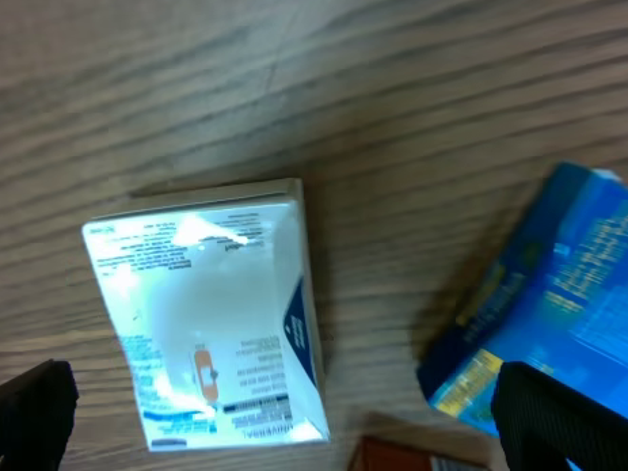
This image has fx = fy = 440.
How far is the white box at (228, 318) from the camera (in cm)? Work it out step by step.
Real size ≈ 7.7 cm
Edges: (116, 332), (313, 309)
Size in pixels = √((313 − 116)² + (332 − 309)²) = 198 px
Depth = focal length × real size / size in pixels = 440 × 7.7 / 198 = 17.1 cm
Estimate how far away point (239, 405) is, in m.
0.181
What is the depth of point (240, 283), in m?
0.164
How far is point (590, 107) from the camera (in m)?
0.170
